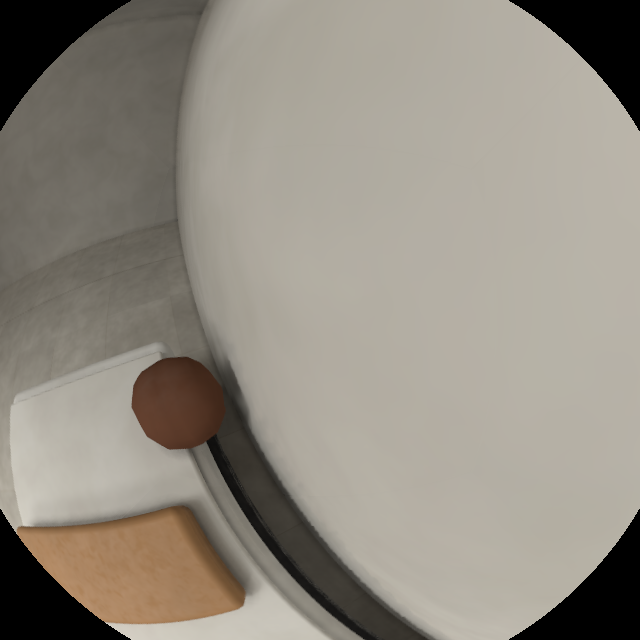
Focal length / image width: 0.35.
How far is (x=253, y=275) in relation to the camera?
0.710 ft

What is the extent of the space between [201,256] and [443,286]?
25.83 inches

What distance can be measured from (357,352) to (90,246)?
349.3 cm

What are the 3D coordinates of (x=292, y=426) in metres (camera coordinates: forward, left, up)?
(0.261, 0.035, -0.135)

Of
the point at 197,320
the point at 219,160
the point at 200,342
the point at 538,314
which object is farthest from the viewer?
the point at 197,320

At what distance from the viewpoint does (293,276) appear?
0.149 metres

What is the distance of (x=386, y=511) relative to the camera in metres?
0.135

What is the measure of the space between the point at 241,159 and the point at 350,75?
0.512ft

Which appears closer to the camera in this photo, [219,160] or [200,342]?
[219,160]

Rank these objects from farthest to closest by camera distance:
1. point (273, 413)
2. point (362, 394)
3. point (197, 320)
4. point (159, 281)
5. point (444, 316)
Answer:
point (159, 281)
point (197, 320)
point (273, 413)
point (362, 394)
point (444, 316)

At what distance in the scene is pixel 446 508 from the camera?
0.267 feet

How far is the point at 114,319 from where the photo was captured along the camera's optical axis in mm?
1229

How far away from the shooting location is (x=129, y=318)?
128.4 centimetres

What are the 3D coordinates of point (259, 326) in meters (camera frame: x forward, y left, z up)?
(0.245, 0.068, -0.007)

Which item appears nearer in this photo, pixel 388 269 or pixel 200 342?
pixel 388 269

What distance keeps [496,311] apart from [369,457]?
0.422ft

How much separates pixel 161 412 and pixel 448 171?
21.25 inches

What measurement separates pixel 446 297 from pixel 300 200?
0.097 metres

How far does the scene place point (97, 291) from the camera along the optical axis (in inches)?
52.17

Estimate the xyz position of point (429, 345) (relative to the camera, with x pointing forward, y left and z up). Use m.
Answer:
(0.078, -0.042, -0.010)

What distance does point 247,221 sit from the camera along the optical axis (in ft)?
0.639

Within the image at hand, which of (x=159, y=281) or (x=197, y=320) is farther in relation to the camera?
(x=159, y=281)

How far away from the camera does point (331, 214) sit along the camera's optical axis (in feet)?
0.331
